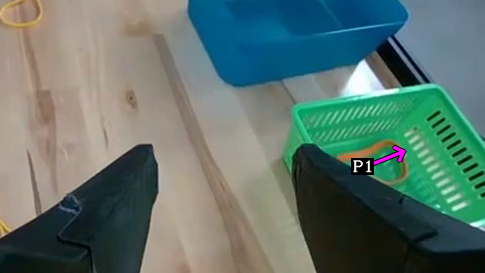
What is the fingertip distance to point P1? 30.7 centimetres
